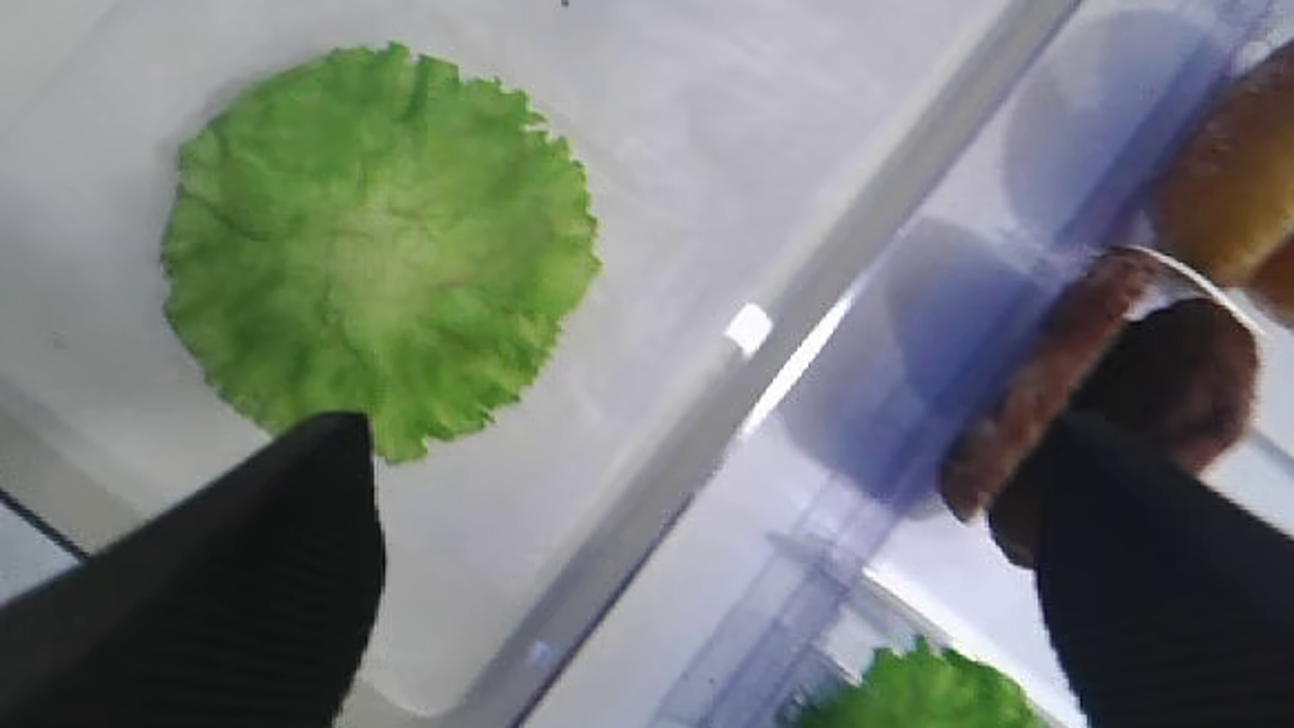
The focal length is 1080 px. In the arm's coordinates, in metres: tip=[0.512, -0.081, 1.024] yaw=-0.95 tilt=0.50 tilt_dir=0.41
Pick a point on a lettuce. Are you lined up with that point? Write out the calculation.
Lettuce: at (379, 239)
Going straight down, the gripper lands at: (631, 401)
Offset right in the picture ≈ -0.071 m
Offset up in the picture ≈ 0.046 m
Picture right, in the arm's axes = (cos(yaw), sin(yaw)) = (cos(-0.95), sin(-0.95)) = (0.582, -0.813)
Picture up, in the arm's axes = (-sin(yaw), cos(yaw)) = (0.813, 0.582)
Move = offset right × picture right + offset up × picture up = -0.071 × (0.582, -0.813) + 0.046 × (0.813, 0.582) = (-0.004, 0.084) m
Target = tip + move = (0.512, -0.081) + (-0.004, 0.084) = (0.508, 0.003) m
Distance to move = √((-0.004)² + 0.084²) = 0.084 m
Lined up (within 0.02 m)? 0.084 ≥ 0.02, so no
